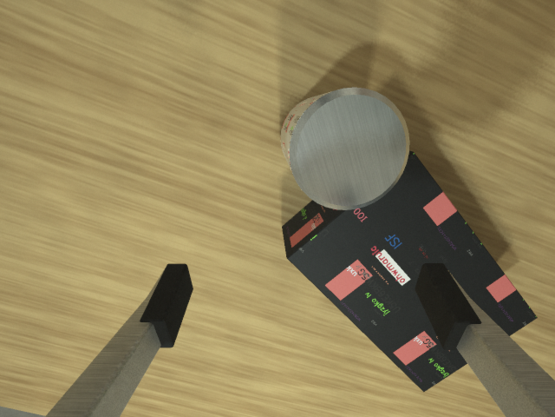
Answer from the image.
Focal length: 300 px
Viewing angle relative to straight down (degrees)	18
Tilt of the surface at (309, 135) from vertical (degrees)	90
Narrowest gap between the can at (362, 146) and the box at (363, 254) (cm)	0.5
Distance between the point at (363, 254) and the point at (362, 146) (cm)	10.1
